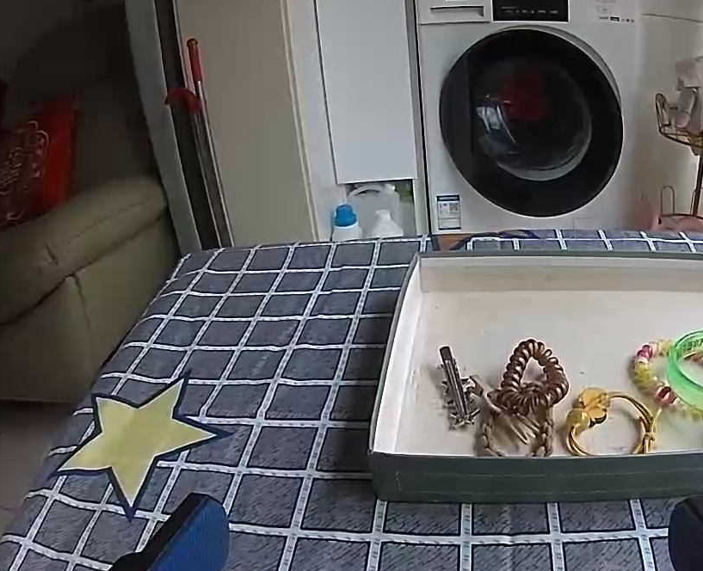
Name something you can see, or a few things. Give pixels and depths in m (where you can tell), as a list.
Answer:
- shallow grey-green tray [615,476]: 0.212 m
- metal hair clip [455,379]: 0.309 m
- brown coil hair tie [529,376]
- bead bracelet [646,375]
- yellow star [132,438]: 0.327 m
- sofa [40,282]: 0.943 m

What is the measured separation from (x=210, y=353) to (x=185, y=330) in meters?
0.050

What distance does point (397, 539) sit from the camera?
231 millimetres

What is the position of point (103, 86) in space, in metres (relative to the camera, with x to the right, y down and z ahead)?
(-0.763, -0.605, 1.402)

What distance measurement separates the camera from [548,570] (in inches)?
7.84

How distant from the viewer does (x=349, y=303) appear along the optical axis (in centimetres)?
42.8

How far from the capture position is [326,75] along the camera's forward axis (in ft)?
4.581

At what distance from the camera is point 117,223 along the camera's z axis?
3.701 ft

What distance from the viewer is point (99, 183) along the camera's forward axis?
1299mm

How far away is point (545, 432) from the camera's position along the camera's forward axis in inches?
10.27

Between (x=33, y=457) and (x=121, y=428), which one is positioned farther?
(x=33, y=457)

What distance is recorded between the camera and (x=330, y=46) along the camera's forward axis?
1.352 m

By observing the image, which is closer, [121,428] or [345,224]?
[121,428]

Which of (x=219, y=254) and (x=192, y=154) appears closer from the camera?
(x=219, y=254)

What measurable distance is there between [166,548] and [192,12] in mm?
1221

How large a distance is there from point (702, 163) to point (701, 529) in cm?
143.5

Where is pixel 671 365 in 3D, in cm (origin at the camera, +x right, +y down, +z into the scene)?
(18.1, 4.3, 26.0)

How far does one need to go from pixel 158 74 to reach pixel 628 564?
129.0 centimetres
